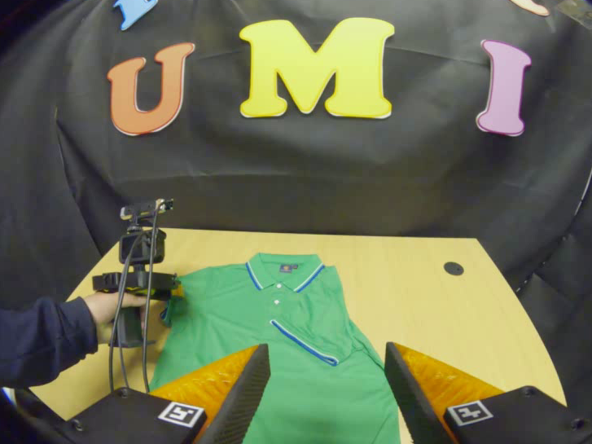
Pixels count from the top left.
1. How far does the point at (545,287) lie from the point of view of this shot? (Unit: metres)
Roughly 0.598 m.
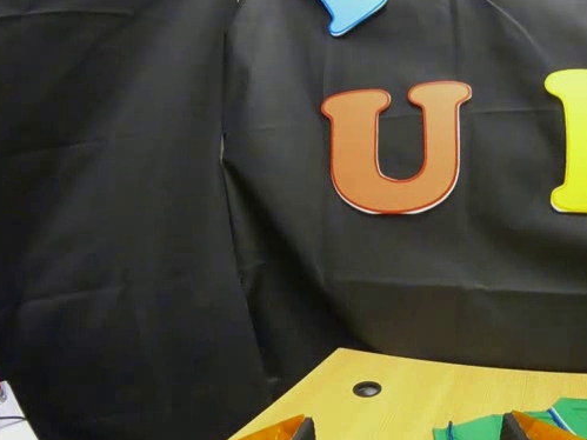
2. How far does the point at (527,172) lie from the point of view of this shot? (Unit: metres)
Roughly 0.560 m.
